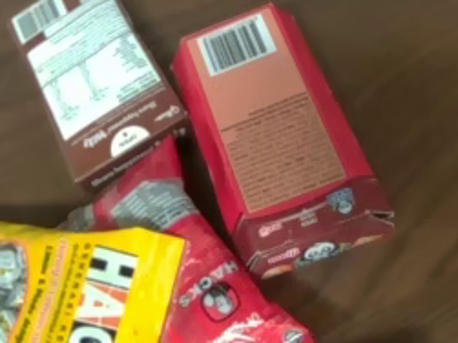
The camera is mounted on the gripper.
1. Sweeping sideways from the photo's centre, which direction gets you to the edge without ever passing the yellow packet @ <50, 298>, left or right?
right
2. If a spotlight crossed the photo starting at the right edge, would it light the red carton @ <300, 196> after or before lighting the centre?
before
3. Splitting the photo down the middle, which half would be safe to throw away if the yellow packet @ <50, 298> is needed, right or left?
right
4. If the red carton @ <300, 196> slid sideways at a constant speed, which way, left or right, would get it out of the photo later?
left
